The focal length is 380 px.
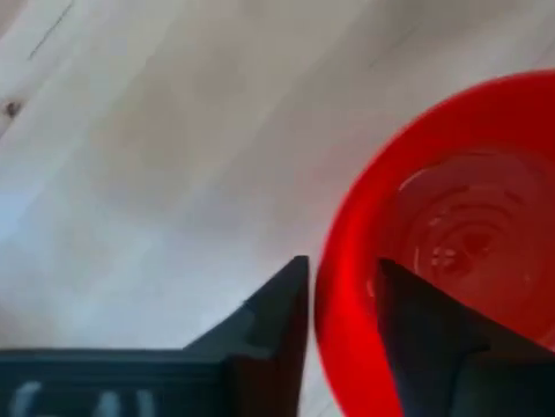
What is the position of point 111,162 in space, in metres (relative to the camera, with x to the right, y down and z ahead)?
(-0.064, -0.018, 0.152)

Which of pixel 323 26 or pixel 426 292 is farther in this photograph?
pixel 323 26

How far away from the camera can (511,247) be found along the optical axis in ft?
0.424

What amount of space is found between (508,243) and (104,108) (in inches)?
6.29

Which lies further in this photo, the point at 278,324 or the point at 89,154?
the point at 89,154

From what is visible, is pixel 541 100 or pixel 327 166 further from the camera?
pixel 327 166

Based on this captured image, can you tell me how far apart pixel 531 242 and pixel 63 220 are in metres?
0.182

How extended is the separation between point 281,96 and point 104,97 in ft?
0.222

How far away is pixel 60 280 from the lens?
0.163 metres

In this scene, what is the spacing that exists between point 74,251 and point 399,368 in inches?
5.36

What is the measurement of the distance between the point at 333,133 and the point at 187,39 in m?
0.064

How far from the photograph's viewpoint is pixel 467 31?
0.128m

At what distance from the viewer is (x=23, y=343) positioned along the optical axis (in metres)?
0.169

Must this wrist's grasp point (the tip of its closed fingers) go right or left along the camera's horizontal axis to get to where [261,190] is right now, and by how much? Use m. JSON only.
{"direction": "left", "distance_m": 0.027}

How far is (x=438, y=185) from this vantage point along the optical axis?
0.124 meters

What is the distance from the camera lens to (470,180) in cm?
12.3

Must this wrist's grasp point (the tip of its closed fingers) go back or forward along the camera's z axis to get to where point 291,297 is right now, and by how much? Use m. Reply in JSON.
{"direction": "back", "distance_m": 0.030}

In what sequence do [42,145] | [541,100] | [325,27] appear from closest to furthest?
[541,100] → [325,27] → [42,145]

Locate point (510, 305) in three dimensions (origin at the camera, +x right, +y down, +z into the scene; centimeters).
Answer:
(8.7, 3.6, 13.1)

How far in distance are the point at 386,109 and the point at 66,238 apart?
137 millimetres

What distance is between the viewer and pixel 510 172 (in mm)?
121

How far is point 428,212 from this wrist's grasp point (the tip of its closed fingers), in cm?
4.2

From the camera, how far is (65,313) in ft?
0.542

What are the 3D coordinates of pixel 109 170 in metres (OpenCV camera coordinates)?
(-0.065, -0.015, 0.153)

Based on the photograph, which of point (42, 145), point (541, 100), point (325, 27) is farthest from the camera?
point (42, 145)

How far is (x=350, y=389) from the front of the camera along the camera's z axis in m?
0.105

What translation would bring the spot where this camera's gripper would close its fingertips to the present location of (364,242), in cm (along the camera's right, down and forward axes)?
(0.8, -0.9, 1.5)
